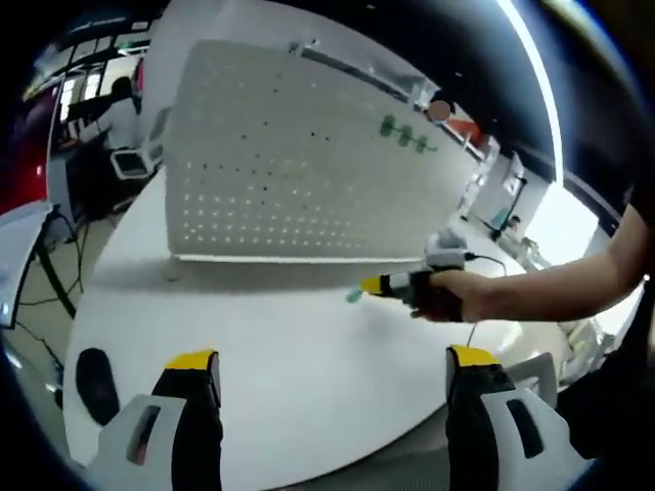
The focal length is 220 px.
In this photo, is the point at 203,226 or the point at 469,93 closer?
the point at 203,226

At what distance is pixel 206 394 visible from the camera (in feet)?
0.201

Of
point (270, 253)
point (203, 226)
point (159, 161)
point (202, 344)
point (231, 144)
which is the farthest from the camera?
point (159, 161)

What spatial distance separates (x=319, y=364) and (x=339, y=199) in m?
0.289

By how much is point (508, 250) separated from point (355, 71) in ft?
10.628

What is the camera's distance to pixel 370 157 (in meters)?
0.372

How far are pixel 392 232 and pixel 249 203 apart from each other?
13.74 inches

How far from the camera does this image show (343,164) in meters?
0.360

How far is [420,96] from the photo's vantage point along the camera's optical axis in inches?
87.12

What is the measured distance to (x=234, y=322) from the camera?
0.290 metres

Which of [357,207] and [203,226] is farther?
[357,207]

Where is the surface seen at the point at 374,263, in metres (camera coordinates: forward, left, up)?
(0.563, -0.114, -0.034)

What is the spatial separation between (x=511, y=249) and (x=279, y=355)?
3594mm

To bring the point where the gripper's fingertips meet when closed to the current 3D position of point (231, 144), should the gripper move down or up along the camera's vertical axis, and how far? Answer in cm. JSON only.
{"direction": "up", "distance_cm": 20.3}

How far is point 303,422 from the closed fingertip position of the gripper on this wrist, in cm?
18.0

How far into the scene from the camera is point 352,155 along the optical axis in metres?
0.356

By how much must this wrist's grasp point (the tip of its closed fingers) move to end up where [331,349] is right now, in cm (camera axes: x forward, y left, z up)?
(18.8, -0.3, -10.2)

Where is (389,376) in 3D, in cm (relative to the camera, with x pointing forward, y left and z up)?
(29.5, -9.3, -20.1)

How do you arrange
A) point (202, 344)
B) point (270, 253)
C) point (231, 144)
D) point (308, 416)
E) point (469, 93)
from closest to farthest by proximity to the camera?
1. point (308, 416)
2. point (202, 344)
3. point (231, 144)
4. point (270, 253)
5. point (469, 93)

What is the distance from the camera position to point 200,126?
0.746 feet

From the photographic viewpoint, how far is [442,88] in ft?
8.487

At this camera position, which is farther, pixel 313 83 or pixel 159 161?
pixel 159 161

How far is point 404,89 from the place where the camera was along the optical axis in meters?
2.328

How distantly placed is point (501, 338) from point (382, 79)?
2.674 m

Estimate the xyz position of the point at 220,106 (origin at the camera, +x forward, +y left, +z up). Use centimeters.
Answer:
(22.3, 15.1, 19.7)

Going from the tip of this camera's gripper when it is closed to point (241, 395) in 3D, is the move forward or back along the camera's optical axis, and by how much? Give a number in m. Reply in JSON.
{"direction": "forward", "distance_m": 0.081}

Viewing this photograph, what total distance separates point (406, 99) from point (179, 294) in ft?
10.040
